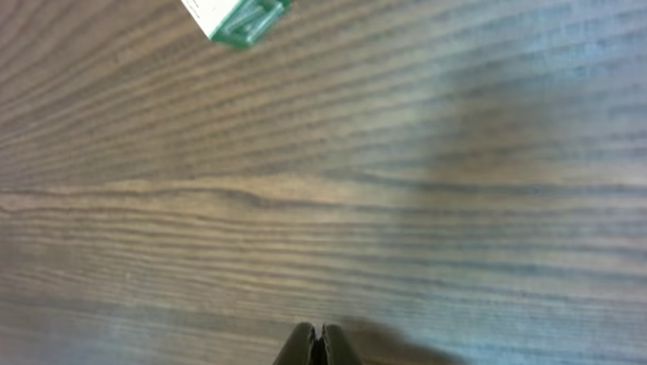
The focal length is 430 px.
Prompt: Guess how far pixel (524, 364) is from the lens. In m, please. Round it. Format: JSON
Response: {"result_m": 0.17}

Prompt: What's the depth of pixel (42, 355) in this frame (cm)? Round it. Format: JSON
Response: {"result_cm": 29}

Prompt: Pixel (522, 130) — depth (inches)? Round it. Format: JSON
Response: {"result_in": 6}

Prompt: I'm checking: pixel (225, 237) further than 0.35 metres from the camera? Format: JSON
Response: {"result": false}

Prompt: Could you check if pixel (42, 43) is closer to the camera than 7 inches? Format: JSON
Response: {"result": false}

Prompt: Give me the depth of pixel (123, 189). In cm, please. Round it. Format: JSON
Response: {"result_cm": 23}

